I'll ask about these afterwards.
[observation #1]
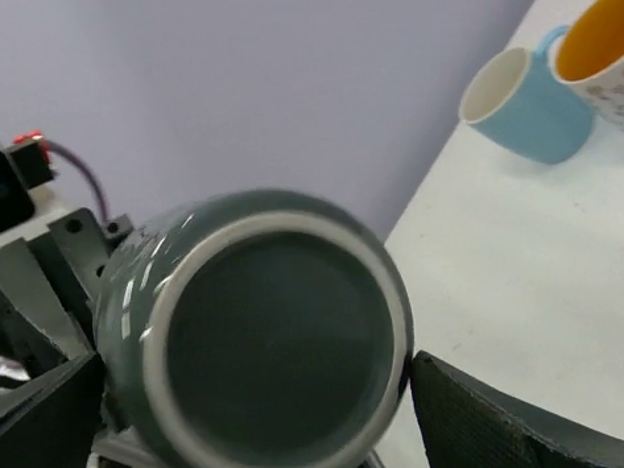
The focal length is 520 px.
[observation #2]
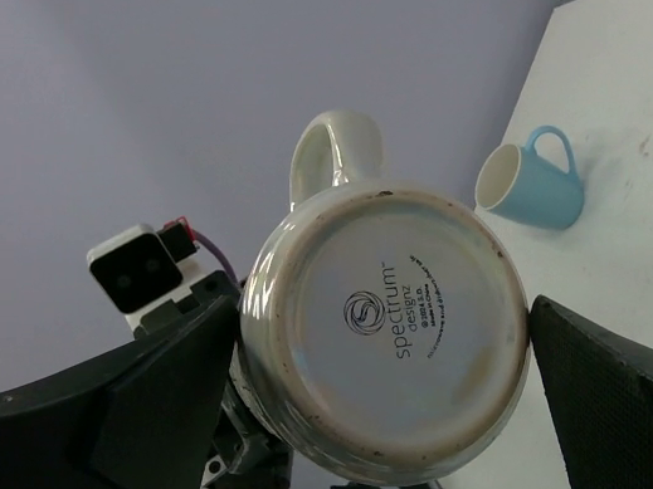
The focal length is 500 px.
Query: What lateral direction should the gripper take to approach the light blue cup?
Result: right
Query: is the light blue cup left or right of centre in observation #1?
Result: right
